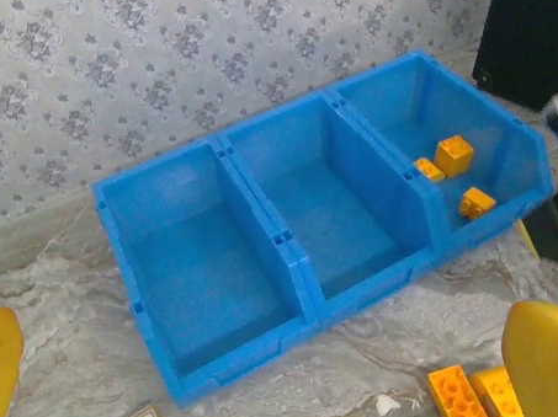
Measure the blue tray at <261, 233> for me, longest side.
17.8 in

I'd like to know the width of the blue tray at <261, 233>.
9.9 in

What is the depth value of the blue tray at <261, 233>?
19.4 in

